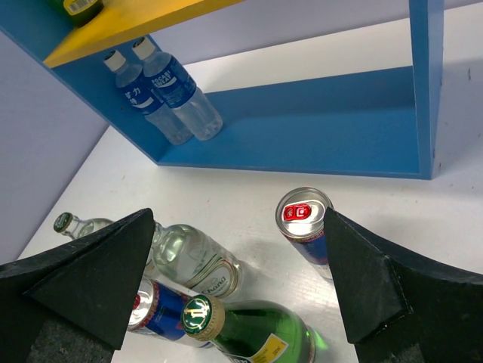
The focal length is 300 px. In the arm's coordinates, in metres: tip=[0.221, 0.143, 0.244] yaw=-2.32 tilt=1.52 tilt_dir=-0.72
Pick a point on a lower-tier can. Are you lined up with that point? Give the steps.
Lower-tier can: pixel (158, 306)
Spot straight below the gripper: (348, 315)
Gap right in the image ≈ -0.157 m
Gap up in the image ≈ -0.001 m
Image right, in the arm's axes = (cos(yaw), sin(yaw)) = (cos(-2.32), sin(-2.32)) = (-0.681, -0.732)
Image up, in the arm's axes = (-sin(yaw), cos(yaw)) = (0.732, -0.681)
Move = gap right × image right + gap up × image up = -0.157 × (-0.681, -0.732) + (-0.001) × (0.732, -0.681) = (0.106, 0.116) m
Target = tip + move = (0.221, 0.143) + (0.106, 0.116) = (0.327, 0.259) m
Distance to move = √(0.106² + 0.116²) = 0.157 m
Lined up (within 0.02 m)? 0.157 ≥ 0.02, so no
